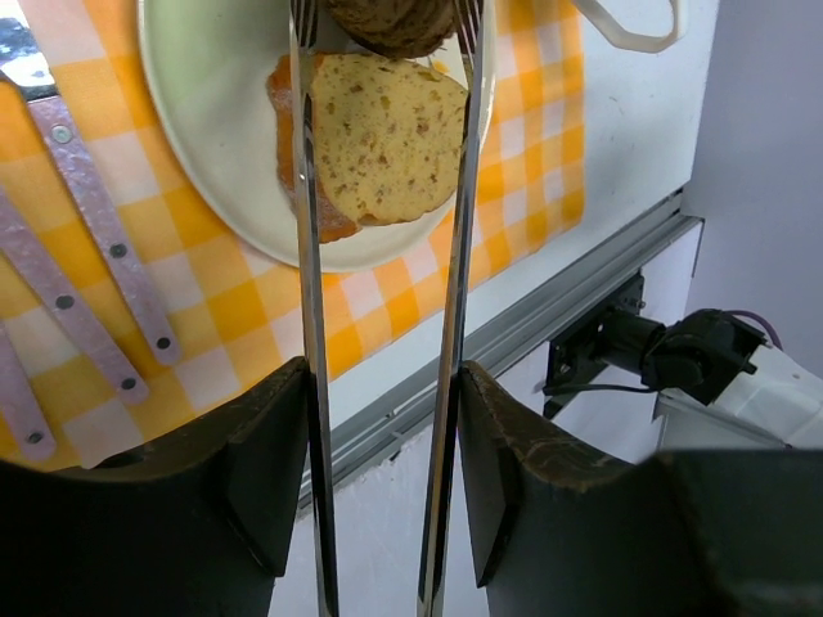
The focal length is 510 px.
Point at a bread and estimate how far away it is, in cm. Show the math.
Position in the image: (387, 115)
Endpoints: (387, 60), (395, 223)
Span in pixels = √((395 - 387)² + (223 - 60)²) = 163 px
Physical span ≈ 7.8 cm
Depth = focal length · physical span / span in pixels = 510 · 7.8 / 163 = 24.4 cm
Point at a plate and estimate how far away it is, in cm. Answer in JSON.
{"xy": [210, 52], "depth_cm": 20.4}
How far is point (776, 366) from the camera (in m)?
0.456
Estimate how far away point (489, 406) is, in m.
0.103
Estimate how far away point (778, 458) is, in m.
0.034
